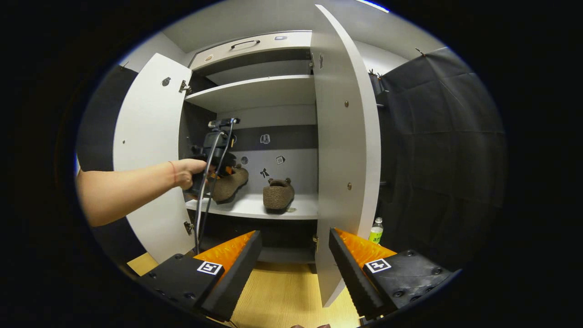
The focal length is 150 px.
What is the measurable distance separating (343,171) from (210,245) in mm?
603

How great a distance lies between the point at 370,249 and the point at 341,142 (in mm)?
139

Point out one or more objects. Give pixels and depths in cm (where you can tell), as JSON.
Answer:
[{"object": "bottle", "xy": [375, 230], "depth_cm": 52.9}, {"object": "brown shoe", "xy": [230, 182]}, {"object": "shelf", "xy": [250, 207], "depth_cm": 46.0}]

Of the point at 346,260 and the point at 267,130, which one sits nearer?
the point at 346,260

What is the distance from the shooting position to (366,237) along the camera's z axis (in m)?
0.112

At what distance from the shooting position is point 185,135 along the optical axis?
16.75 inches

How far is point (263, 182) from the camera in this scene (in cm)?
66.9

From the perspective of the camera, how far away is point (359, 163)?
119 millimetres

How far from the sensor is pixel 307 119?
2.046 feet

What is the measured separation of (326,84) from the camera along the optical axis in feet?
0.690

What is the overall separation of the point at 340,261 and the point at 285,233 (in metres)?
0.537

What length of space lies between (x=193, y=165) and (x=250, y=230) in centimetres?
47.4

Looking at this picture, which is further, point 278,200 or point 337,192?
point 278,200

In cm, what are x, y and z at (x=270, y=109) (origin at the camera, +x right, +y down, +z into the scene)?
(-10.2, -31.0, 63.0)

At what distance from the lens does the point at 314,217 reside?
384mm

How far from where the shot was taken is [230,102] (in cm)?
51.4

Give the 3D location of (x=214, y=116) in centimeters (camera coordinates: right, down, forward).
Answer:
(-39.4, -29.1, 61.8)

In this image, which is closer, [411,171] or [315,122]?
[315,122]
